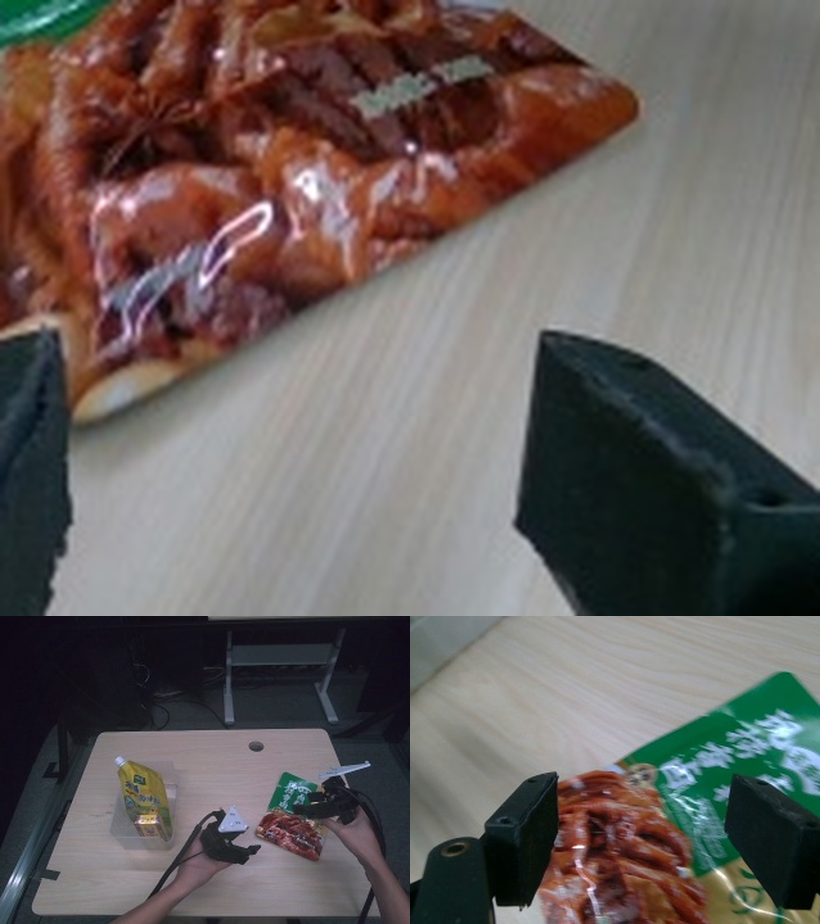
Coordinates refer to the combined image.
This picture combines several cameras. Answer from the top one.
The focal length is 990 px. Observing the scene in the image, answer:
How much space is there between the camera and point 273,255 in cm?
20.3

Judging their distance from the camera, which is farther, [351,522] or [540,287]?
[540,287]

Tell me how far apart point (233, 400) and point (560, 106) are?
0.111 metres

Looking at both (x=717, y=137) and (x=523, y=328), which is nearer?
(x=523, y=328)

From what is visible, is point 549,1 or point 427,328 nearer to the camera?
point 427,328

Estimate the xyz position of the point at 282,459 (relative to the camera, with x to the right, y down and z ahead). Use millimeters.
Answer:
(-24, 28, 183)

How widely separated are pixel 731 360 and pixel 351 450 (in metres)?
0.083

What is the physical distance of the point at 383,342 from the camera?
0.203 m

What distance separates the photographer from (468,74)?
247 mm

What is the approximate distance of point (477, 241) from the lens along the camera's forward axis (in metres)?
0.224

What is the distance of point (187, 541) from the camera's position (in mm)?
170

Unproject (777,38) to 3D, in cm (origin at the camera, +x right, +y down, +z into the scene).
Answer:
(9.5, -7.1, 28.8)

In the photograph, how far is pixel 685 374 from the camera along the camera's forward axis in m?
0.213

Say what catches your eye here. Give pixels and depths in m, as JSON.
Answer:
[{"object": "packet", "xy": [206, 93], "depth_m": 0.223}]

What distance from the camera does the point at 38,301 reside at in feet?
0.608

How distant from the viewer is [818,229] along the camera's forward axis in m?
0.246

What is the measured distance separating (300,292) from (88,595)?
0.073m

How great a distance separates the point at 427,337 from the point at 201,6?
4.04 inches
